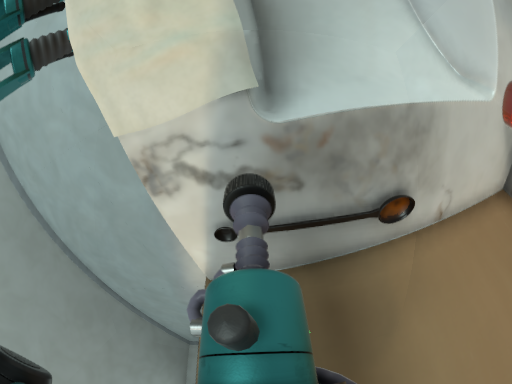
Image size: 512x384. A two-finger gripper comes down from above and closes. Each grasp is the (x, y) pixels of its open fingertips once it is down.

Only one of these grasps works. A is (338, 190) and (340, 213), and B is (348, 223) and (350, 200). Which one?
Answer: B

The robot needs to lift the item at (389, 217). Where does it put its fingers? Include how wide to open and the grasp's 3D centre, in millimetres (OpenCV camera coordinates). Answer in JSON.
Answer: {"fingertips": [[346, 223], [347, 201]], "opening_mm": 32, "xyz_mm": [95, 22, 202]}

